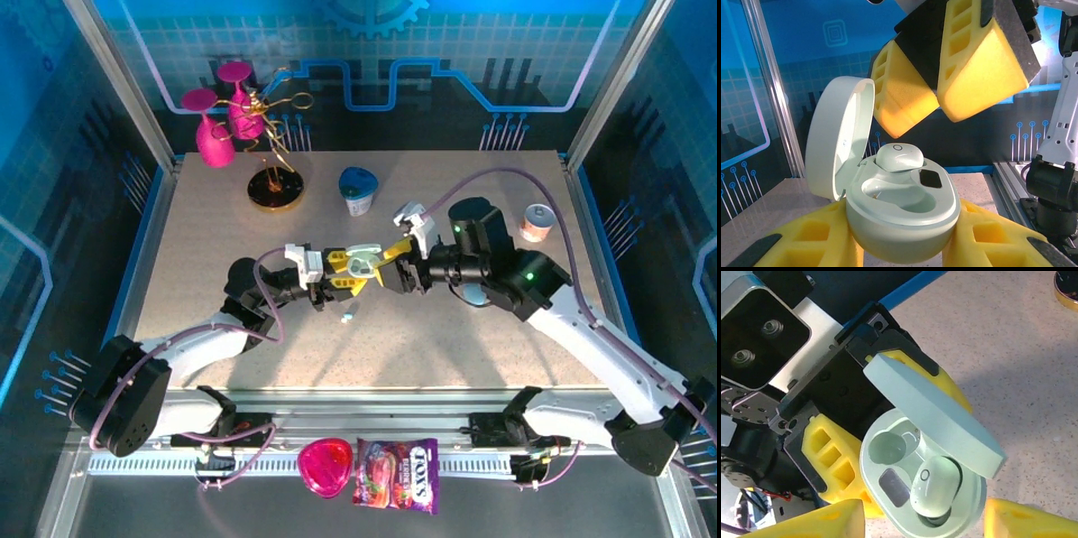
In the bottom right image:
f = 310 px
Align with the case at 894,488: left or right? left
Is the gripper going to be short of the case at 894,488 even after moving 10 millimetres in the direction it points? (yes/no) yes
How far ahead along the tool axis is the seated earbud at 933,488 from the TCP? around 13 millimetres
